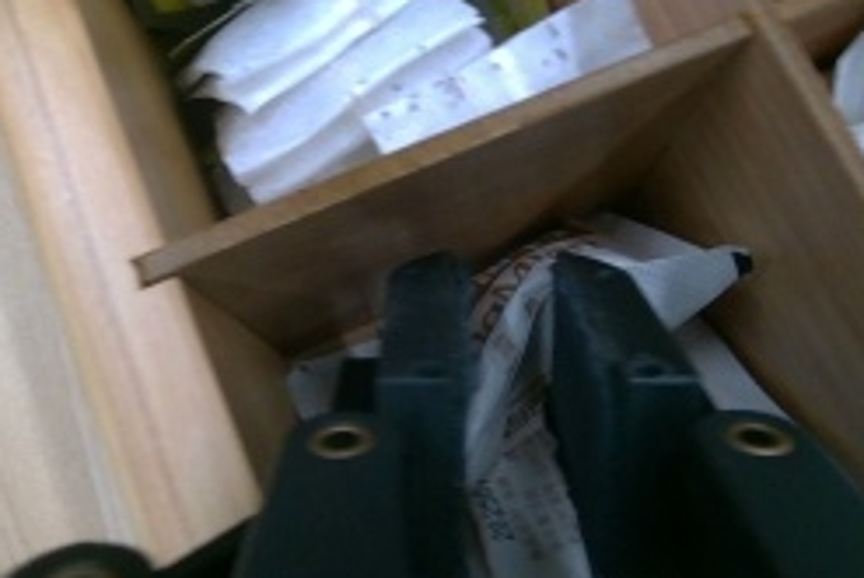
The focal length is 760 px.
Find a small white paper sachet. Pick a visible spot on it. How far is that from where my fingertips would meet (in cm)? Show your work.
Where the fingertips would meet: pixel (503, 307), depth: about 11.2 cm
Small white paper sachet: pixel (589, 36), depth: about 10.3 cm
Ahead = object depth - fingertip depth = 10.3 - 11.2 = -0.9 cm
Right of the fingertips: about 1.1 cm
Down from the fingertips: about -3.7 cm
Distance = sqrt(ahead^2 + right^2 + down^2) = sqrt((-0.9)^2 + 1.1^2 + (-3.7)^2) = 4.0 cm
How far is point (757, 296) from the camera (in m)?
0.097
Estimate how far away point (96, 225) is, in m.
0.078
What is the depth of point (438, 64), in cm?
10.4
